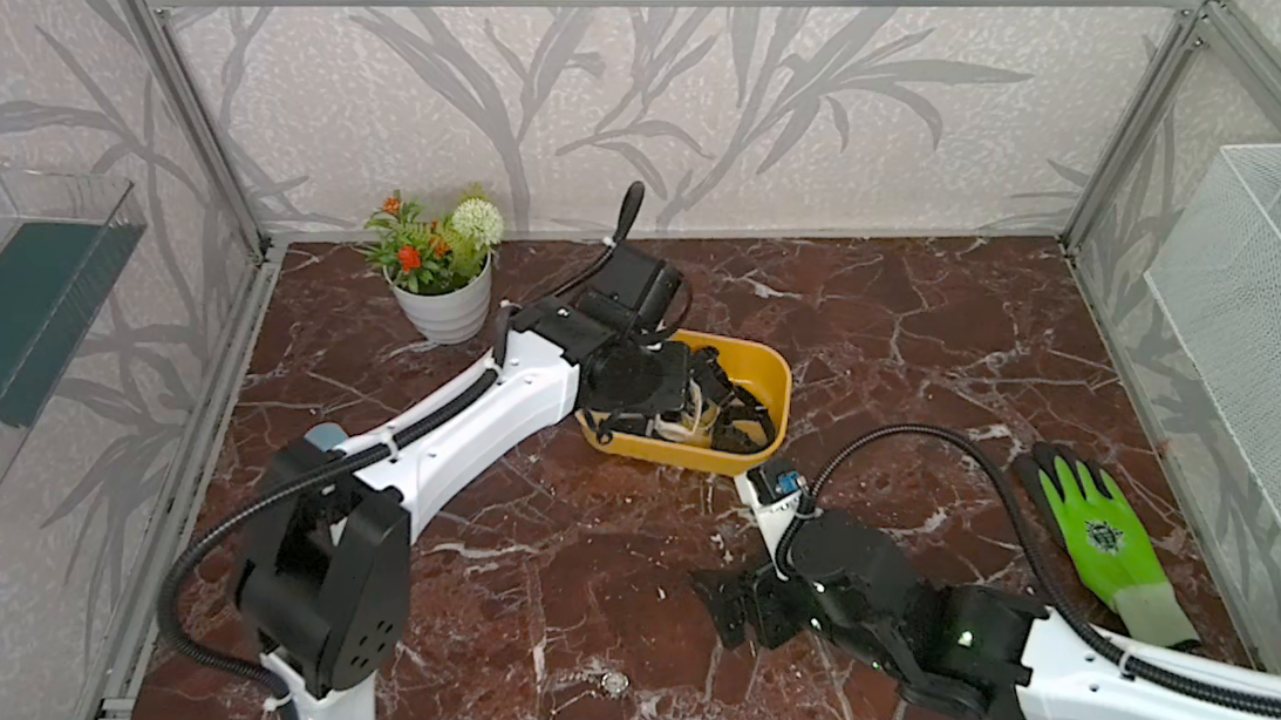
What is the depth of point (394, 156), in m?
1.17
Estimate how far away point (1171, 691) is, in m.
0.49
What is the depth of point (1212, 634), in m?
0.88
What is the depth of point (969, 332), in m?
1.13
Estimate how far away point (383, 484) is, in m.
0.50
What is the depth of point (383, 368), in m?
1.09
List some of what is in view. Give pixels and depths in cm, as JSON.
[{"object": "artificial green flower plant", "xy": [423, 253], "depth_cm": 100.5}, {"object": "green and black work glove", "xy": [1103, 534], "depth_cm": 92.3}]
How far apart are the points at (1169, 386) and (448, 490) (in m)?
0.95
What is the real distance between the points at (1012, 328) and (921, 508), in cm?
31.2
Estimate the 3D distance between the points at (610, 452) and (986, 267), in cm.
60.0
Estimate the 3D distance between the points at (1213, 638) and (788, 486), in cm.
54.1
